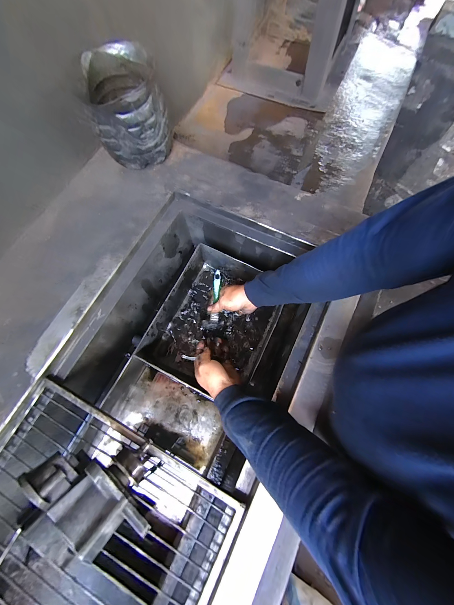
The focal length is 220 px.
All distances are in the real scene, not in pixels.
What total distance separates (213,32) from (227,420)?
1170 millimetres

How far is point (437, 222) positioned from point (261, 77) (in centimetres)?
92.2

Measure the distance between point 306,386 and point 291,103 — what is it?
961 millimetres

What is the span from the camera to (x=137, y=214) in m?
0.510

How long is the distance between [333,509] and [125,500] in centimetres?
26.4

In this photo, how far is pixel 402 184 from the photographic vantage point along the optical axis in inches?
46.19

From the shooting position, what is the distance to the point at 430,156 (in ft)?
3.379

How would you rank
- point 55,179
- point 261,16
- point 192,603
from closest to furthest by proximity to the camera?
point 192,603
point 55,179
point 261,16

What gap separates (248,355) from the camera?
599mm

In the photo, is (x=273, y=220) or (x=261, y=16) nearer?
(x=273, y=220)

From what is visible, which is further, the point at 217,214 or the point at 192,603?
the point at 217,214

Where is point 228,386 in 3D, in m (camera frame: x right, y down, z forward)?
(0.002, 0.163, 0.425)

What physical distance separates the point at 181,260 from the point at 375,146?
75.2cm

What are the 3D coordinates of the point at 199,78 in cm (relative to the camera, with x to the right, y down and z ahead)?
(-10.5, -86.1, 84.2)

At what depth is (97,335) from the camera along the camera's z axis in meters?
0.478

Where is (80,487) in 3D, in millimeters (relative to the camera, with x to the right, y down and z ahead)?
(-196, 248, 294)

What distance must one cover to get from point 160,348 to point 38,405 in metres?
0.266

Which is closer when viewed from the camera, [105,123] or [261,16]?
[105,123]

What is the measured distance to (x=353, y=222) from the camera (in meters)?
0.487

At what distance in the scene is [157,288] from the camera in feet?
2.034

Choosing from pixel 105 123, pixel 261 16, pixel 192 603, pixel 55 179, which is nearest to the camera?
pixel 192 603

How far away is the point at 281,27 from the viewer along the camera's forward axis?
35.07 inches

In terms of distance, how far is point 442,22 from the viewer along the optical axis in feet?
2.835
